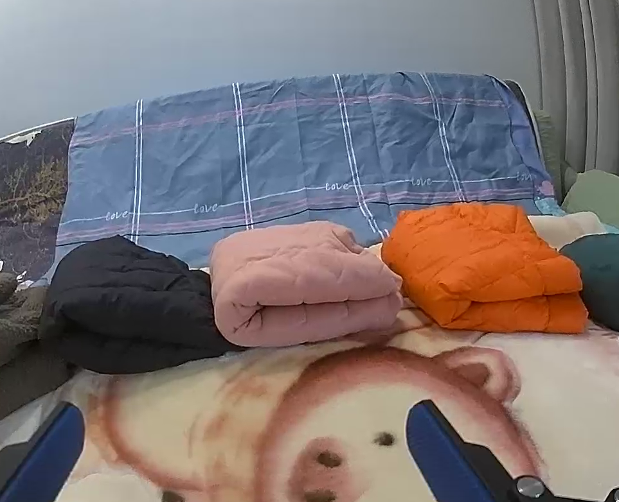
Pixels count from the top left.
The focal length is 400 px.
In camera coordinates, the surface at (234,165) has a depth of 1.105 meters.
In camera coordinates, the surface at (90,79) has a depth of 1.154 meters.
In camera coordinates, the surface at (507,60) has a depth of 1.325 meters.
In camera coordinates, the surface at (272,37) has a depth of 1.198 meters.
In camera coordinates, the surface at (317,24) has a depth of 1.200 meters.
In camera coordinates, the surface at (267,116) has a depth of 1.138 meters.
